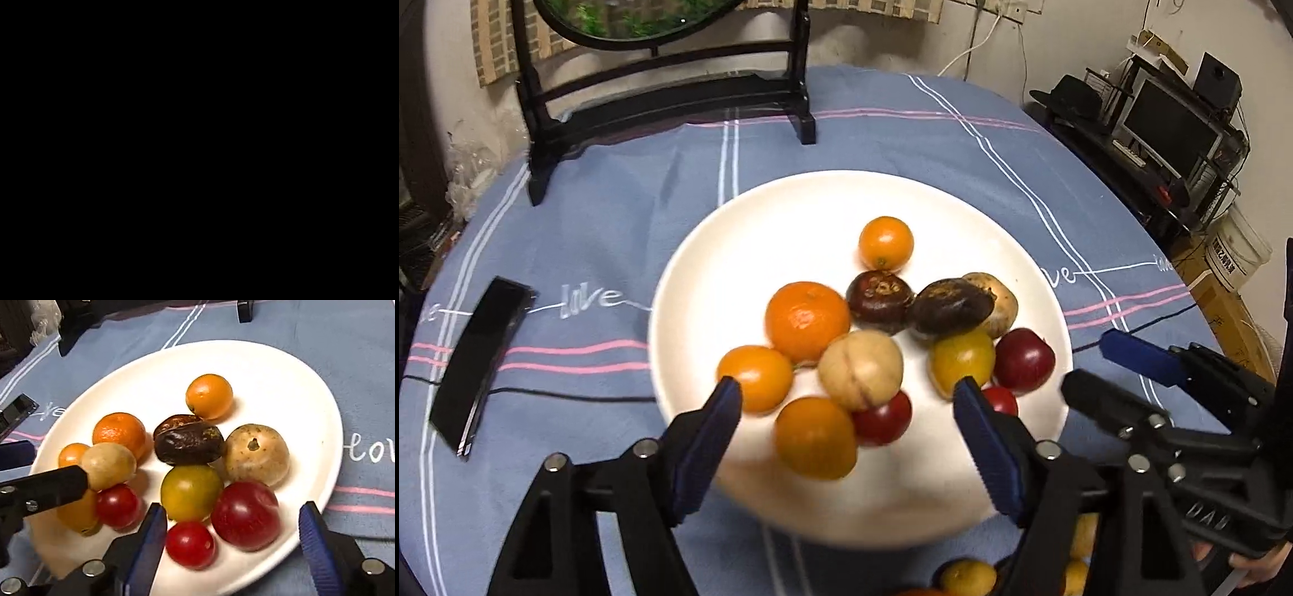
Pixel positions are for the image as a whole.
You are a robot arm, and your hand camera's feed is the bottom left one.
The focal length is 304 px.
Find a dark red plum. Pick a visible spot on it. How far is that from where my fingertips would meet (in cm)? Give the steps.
Where the fingertips would meet: pixel (237, 516), depth: about 12.9 cm
Dark red plum: pixel (245, 516), depth: about 15.1 cm
Ahead = object depth - fingertip depth = 15.1 - 12.9 = 2.2 cm
Right of the fingertips: about 0.4 cm
Down from the fingertips: about 0.6 cm
Distance = sqrt(ahead^2 + right^2 + down^2) = sqrt(2.2^2 + 0.4^2 + 0.6^2) = 2.3 cm
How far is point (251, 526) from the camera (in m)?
0.149
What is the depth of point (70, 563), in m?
0.169
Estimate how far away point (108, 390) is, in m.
0.297
